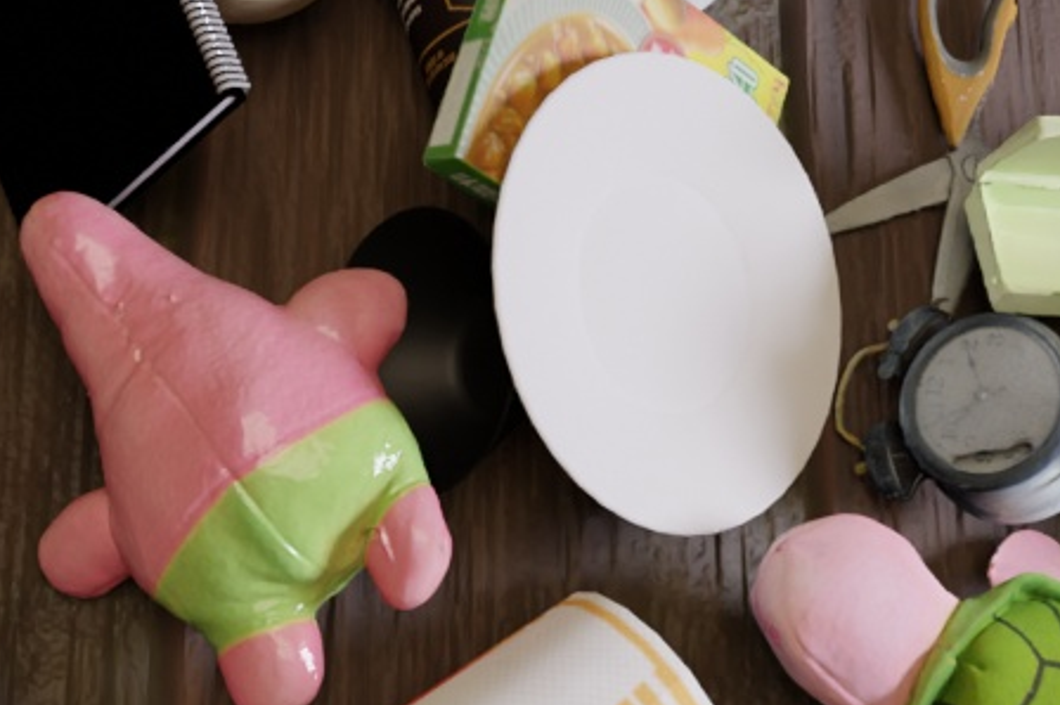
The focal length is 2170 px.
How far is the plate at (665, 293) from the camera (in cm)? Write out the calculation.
Edge pixels: (665, 55), (668, 537)
Real size ≈ 20.8 cm
Apparent size = √((668 − 665)² + (537 − 55)²) = 482 px
Distance from the camera = focal length × real size / apparent size = 2170 × 20.8 / 482 = 93.6 cm
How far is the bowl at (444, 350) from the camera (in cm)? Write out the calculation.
Edge pixels: (395, 212), (464, 479)
Real size ≈ 11.9 cm
Apparent size = √((464 − 395)² + (479 − 212)²) = 276 px
Distance from the camera = focal length × real size / apparent size = 2170 × 11.9 / 276 = 93.6 cm
